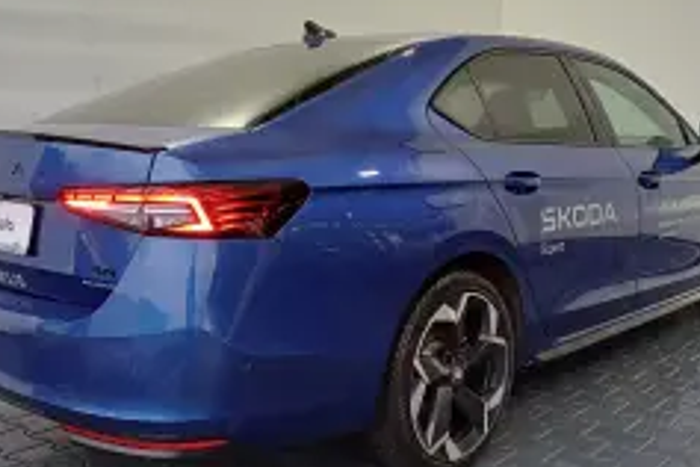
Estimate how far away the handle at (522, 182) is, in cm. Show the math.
Endpoints: (502, 182), (541, 182)
Real size ≈ 12.5 cm
Apparent size = 541 - 502 = 39 px
Focal length ≈ 770 px
Depth = focal length × real size / apparent size = 770 × 12.5 / 39 = 246.8 cm
